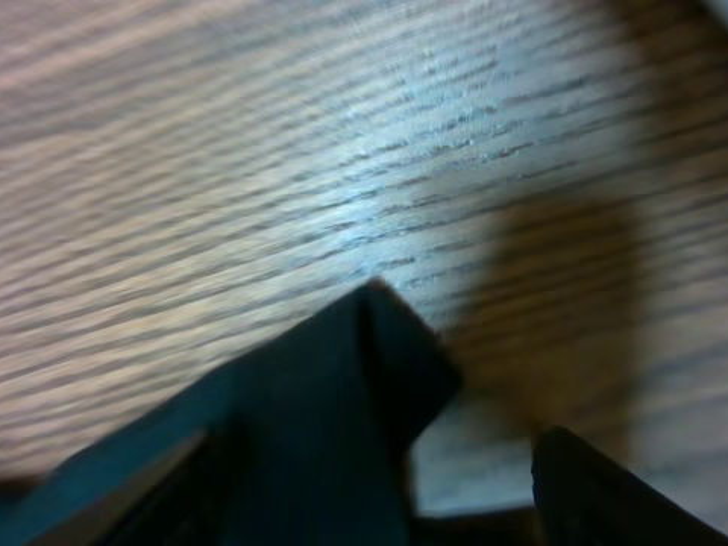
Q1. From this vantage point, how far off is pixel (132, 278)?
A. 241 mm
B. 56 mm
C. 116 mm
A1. C.

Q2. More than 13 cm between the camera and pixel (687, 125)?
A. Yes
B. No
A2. B.

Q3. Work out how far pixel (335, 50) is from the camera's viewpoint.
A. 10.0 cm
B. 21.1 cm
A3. A.

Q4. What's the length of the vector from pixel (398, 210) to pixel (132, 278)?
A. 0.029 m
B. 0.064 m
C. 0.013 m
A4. B.

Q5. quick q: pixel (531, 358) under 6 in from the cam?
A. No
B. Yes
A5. B.

